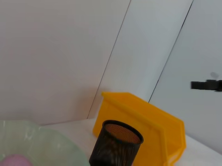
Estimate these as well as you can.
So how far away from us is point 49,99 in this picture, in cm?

50.0 cm.

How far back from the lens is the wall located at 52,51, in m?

0.450 m.

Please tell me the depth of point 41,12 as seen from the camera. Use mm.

396 mm.

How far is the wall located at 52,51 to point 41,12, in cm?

8.5 cm.

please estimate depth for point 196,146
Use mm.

781 mm.

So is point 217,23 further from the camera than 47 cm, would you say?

Yes.

